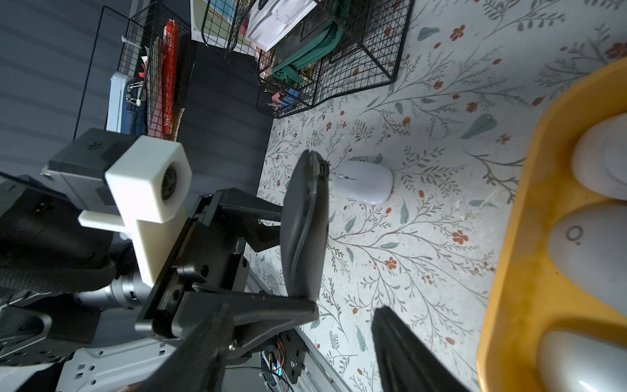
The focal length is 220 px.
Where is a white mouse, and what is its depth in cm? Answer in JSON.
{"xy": [364, 182], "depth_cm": 32.4}
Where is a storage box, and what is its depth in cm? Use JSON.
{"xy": [529, 237], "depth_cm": 16.3}
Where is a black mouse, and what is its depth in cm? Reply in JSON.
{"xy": [304, 223], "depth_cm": 11.4}
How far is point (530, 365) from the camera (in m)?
0.173
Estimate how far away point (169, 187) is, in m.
0.114
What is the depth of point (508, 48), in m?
0.230
